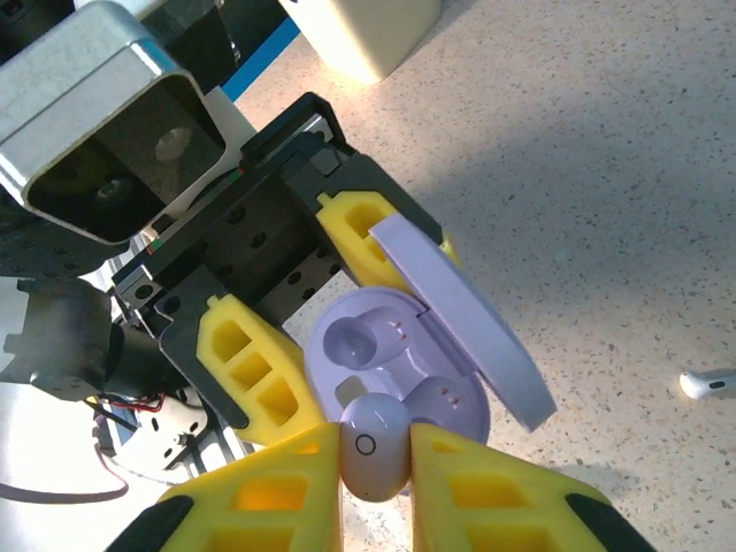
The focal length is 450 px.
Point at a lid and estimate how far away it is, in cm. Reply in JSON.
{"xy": [458, 305], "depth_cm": 8.7}
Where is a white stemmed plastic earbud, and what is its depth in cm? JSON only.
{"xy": [698, 385], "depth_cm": 24.9}
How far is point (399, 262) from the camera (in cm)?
9.4
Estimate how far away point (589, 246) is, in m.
0.317
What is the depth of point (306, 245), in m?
0.179
